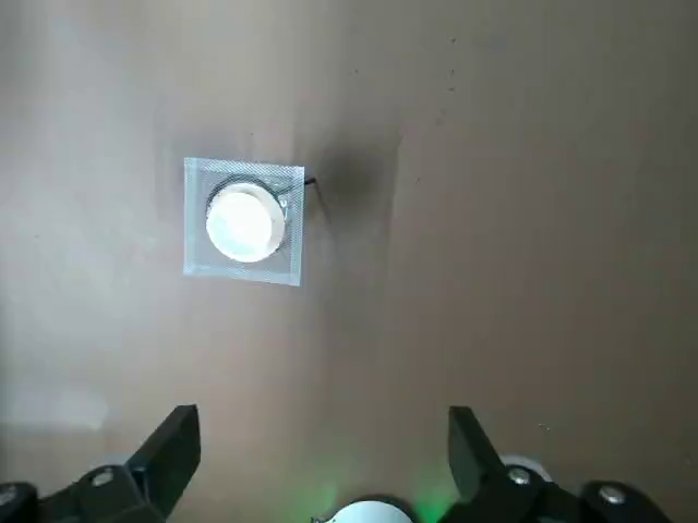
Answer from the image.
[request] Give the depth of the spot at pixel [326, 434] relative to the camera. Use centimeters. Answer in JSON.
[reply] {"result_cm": 65}
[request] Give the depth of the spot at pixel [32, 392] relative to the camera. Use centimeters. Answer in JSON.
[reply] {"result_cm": 66}
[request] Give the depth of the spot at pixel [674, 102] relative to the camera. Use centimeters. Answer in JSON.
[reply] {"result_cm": 51}
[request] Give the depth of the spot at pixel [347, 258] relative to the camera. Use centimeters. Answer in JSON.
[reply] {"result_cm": 58}
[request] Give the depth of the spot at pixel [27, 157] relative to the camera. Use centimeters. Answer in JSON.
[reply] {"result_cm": 57}
